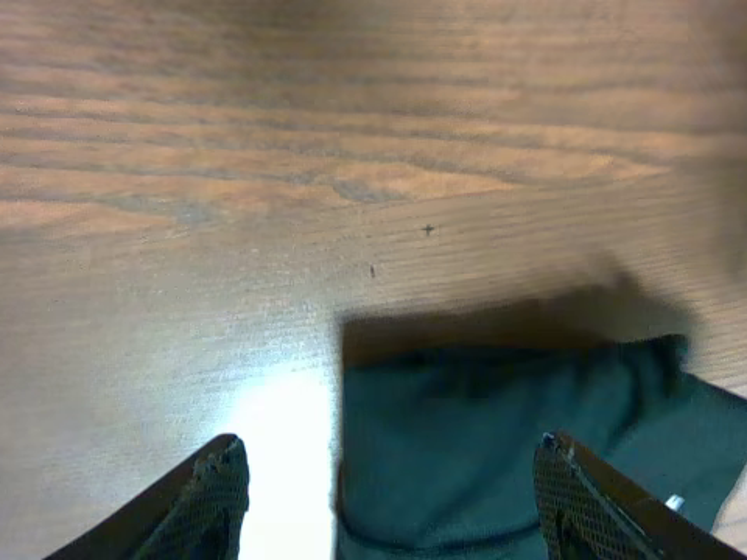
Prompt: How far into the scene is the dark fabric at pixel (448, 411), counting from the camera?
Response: 23.5 cm

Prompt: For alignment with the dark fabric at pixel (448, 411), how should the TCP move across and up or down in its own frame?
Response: right 2.7 cm; down 8.6 cm

